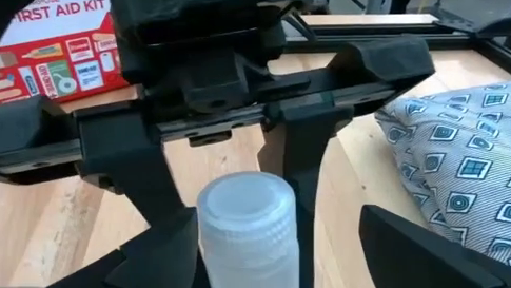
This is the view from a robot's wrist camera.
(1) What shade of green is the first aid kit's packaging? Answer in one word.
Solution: Red
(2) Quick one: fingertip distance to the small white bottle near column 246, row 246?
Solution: Approx. 1.4 cm.
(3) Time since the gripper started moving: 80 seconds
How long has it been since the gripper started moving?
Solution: 80 seconds
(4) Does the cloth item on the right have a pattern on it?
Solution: Yes, it is covered in a diamond-like pattern.
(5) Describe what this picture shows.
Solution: A black gripper is positioned around a pale, whitish bottle over a wooden surface, with a first aid kit on the left and a patterned cloth item on the right.
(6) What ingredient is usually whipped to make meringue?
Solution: Egg whites, with sugar
